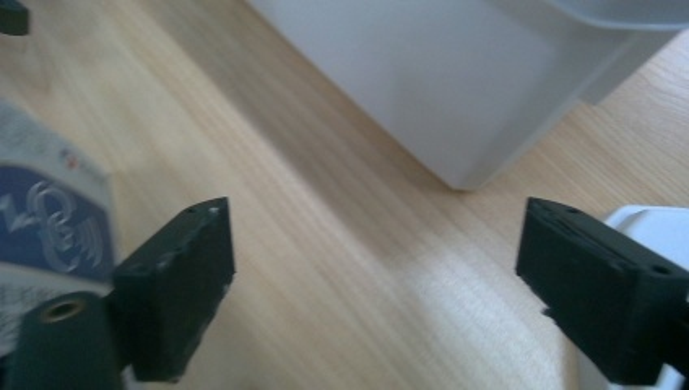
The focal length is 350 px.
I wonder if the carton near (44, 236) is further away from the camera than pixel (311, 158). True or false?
False.
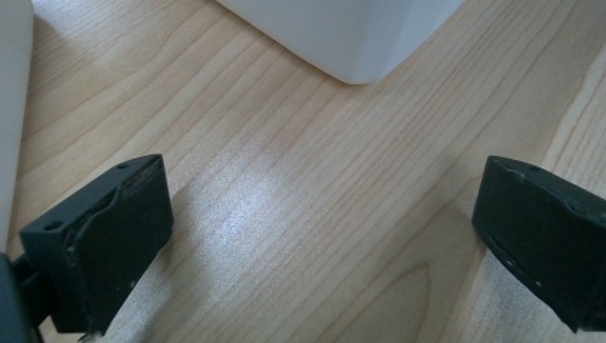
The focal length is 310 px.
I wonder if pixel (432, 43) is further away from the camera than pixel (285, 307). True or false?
True.
